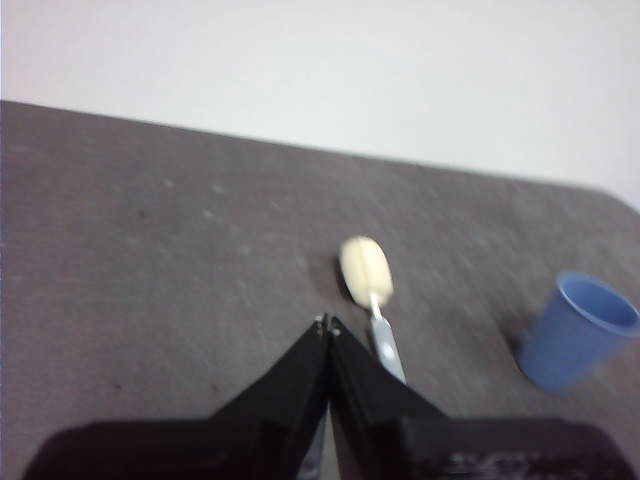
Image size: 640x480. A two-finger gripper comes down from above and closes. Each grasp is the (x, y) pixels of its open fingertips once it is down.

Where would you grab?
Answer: [[327, 283], [404, 299]]

